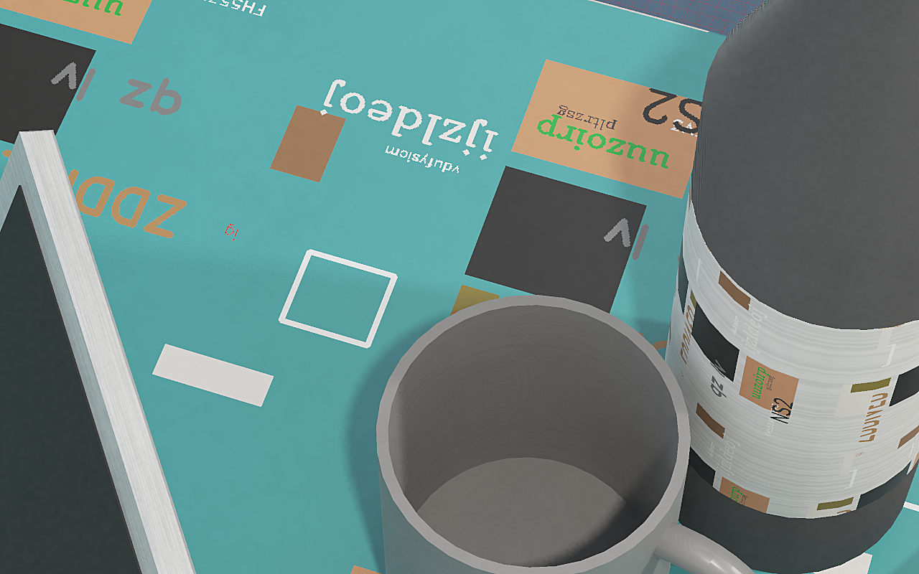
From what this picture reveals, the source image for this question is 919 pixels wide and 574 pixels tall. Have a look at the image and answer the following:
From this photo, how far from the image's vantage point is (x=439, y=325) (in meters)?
0.680

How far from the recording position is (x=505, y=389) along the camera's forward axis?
2.378ft

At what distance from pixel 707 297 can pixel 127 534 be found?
0.562ft

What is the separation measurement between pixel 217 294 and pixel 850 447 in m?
0.215

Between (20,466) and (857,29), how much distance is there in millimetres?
214

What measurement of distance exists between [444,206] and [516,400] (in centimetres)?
9.9

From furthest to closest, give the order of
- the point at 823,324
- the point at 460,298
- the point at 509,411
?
the point at 460,298, the point at 509,411, the point at 823,324

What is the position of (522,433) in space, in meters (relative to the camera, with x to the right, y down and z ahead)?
(0.018, 0.042, 0.750)

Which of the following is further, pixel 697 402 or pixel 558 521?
pixel 558 521

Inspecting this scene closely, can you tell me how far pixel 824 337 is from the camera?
2.049 feet

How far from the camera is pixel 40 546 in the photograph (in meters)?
0.595

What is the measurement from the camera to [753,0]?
1948mm

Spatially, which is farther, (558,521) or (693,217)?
(558,521)

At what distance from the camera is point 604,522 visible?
75.5 cm

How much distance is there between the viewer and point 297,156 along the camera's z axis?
0.819 meters

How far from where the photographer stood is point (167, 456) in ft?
2.525

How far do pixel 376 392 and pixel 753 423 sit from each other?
5.70 inches

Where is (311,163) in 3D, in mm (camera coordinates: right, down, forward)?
(-46, -38, 818)

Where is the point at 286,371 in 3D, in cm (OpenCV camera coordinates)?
(-5.2, 2.5, 78.3)

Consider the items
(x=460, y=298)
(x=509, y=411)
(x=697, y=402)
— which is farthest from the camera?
(x=460, y=298)

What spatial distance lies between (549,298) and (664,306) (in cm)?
11.6

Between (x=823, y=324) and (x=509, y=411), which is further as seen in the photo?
(x=509, y=411)

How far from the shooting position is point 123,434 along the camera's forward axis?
0.550m
